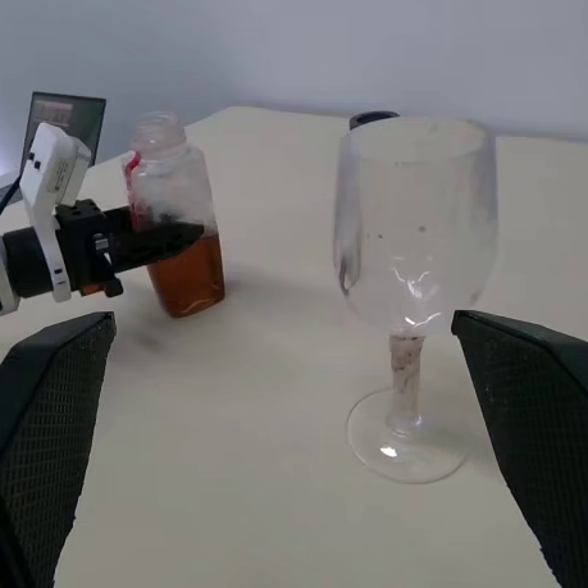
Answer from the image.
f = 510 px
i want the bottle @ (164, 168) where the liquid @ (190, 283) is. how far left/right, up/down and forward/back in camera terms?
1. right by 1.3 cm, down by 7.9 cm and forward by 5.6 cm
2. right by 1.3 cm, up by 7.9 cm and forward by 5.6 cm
1. right by 1.3 cm, down by 7.9 cm and forward by 5.6 cm
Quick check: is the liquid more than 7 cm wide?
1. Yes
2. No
2. No
